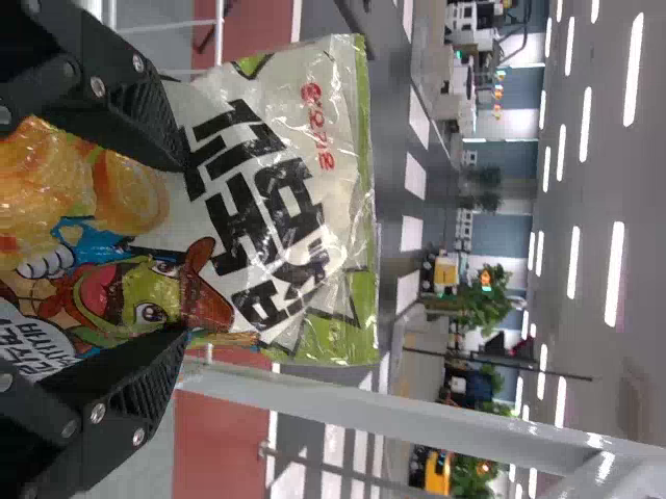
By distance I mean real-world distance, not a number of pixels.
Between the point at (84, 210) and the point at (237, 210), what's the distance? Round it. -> around 7 centimeters
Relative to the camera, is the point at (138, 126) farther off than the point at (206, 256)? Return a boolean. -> false
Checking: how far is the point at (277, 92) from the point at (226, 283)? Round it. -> around 10 centimeters
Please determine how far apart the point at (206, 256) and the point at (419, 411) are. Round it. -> around 12 centimeters
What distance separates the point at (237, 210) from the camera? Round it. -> around 18 centimeters
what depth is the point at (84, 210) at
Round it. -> around 18 centimeters
